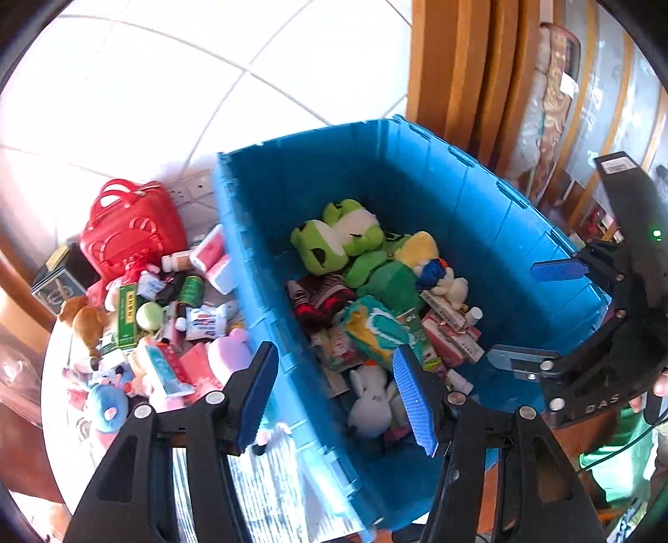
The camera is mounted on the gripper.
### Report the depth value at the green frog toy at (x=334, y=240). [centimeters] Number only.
54.4

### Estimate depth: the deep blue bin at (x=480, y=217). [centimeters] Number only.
38.6

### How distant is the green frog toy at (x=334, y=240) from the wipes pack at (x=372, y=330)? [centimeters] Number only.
23.6

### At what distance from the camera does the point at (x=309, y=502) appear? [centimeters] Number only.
32.1

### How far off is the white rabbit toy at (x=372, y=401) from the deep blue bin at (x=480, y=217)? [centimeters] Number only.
34.9

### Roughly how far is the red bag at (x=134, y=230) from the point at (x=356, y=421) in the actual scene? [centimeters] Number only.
64.2

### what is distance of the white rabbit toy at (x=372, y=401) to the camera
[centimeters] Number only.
32.8

